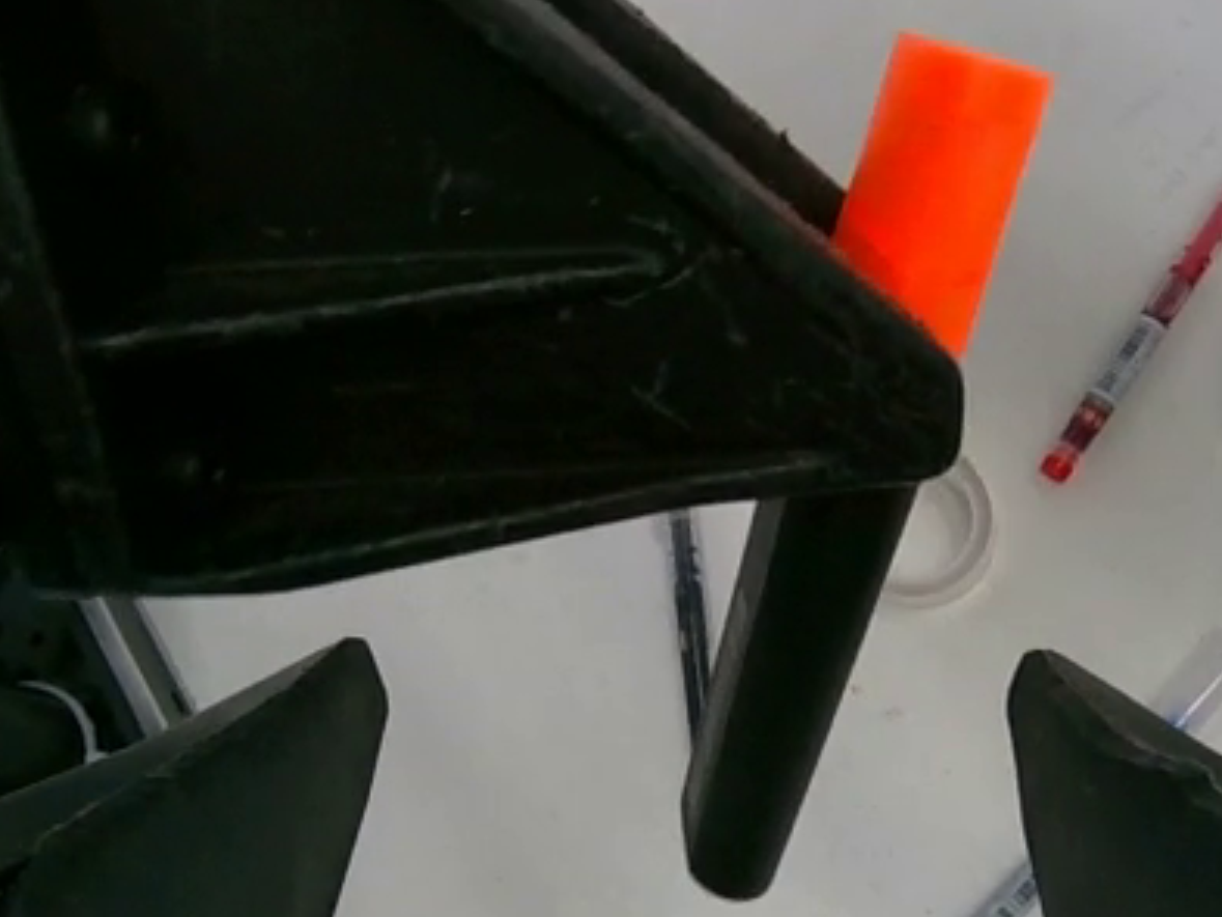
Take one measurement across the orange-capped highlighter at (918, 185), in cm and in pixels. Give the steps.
Actual span ≈ 1.6 cm
Endpoints: (858, 165), (1005, 214)
Span in pixels = √((1005 − 858)² + (214 − 165)²) = 155 px
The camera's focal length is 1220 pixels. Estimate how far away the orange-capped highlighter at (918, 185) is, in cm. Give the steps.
Depth = focal length × actual span ÷ span in pixels = 1220 × 1.6 ÷ 155 = 12.6 cm
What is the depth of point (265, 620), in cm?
45.5
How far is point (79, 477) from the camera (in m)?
0.097
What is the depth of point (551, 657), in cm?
41.9
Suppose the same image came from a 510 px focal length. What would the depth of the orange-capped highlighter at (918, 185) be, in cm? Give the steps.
Depth = focal length × actual span ÷ span in pixels = 510 × 1.6 ÷ 155 = 5.3 cm
